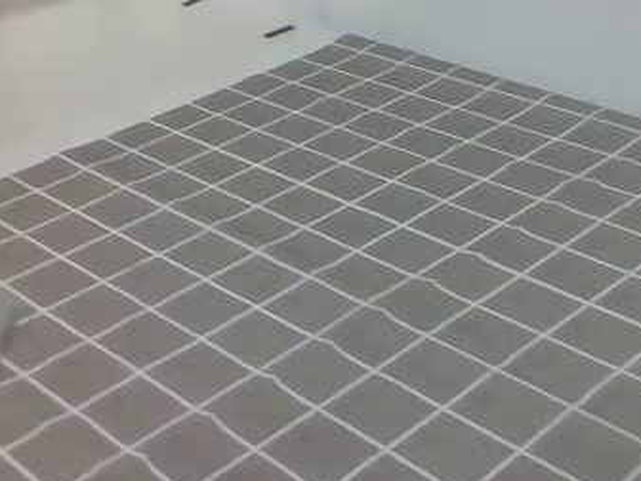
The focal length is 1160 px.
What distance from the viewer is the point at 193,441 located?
54.5 centimetres

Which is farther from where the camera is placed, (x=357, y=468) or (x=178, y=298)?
(x=178, y=298)

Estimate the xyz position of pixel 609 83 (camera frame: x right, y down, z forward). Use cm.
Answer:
(20.8, -11.3, 82.2)

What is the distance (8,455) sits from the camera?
0.55m

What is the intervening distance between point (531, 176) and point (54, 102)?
420 mm

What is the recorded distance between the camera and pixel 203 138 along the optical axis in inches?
33.31

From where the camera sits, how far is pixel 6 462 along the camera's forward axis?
0.55 metres

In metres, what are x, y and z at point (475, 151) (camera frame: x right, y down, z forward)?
(0.106, -0.061, 0.785)

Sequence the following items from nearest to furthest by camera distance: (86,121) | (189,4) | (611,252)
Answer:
(611,252)
(86,121)
(189,4)

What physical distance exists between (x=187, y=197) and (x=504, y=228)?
0.21 m

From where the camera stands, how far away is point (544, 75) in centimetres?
86.5

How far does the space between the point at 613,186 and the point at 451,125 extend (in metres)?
0.14

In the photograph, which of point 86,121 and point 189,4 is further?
point 189,4

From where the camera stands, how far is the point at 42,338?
635 mm

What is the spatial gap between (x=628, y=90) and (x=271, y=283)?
0.32 metres

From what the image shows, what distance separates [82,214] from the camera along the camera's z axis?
29.84 inches

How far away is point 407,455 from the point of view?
522 mm

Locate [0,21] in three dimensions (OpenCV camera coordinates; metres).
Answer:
(-0.313, -0.215, 1.170)

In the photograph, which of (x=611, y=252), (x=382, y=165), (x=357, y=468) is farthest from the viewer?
(x=382, y=165)

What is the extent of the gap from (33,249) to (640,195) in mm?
375

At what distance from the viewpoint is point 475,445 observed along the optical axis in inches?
20.60

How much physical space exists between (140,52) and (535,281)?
0.54m

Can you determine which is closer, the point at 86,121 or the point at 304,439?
the point at 304,439
